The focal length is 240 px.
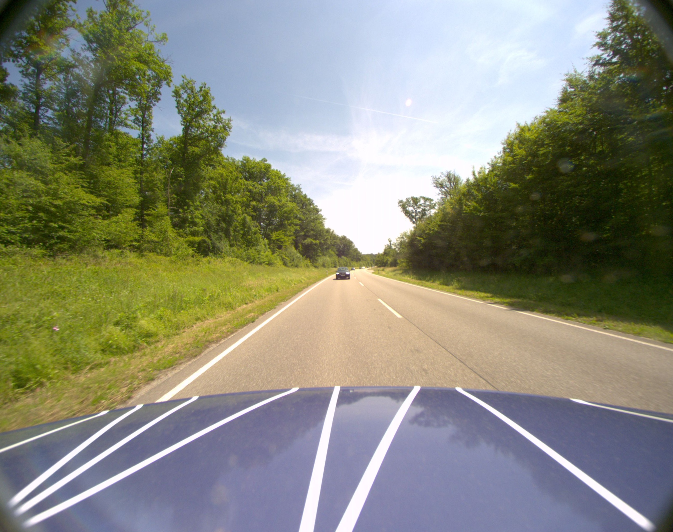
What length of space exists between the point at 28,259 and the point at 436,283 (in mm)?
22762

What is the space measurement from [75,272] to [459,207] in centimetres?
2767

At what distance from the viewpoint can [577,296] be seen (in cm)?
914

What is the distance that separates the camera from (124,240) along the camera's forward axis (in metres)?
13.2

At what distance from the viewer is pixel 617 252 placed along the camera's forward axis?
12.4 m

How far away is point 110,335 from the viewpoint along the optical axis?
5.26 meters

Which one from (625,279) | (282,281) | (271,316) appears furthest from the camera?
(282,281)

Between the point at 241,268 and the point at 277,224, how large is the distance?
33.4m

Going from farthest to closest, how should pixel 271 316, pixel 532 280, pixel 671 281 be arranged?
pixel 532 280 > pixel 671 281 > pixel 271 316

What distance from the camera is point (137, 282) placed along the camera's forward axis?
32.5 ft

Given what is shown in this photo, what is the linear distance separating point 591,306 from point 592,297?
1.59 feet

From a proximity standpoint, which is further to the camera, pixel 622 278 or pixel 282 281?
pixel 282 281

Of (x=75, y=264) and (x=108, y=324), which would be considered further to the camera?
(x=75, y=264)

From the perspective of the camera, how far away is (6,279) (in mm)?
6597

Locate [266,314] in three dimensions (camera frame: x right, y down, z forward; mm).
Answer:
(-2594, 1687, 8636)

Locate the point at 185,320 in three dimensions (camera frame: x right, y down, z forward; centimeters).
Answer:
(-469, 159, 727)

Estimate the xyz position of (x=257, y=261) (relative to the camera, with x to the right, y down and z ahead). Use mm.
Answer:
(-10200, -836, 29879)

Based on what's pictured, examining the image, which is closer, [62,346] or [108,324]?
[62,346]

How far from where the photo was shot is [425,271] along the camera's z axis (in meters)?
30.0

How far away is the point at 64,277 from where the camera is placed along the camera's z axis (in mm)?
7800

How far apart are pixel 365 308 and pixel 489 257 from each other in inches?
738

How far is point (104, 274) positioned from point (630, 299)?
19.0 metres

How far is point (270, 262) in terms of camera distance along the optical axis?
3401 cm
